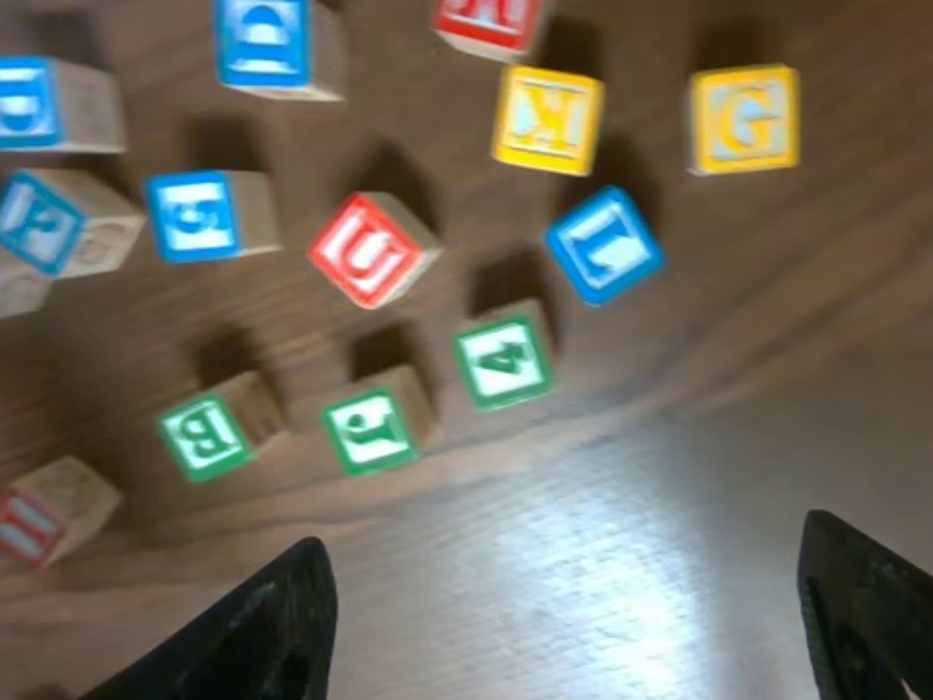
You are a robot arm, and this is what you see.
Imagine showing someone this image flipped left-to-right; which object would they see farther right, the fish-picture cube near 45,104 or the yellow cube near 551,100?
the fish-picture cube

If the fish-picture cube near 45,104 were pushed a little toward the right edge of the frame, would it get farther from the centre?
no

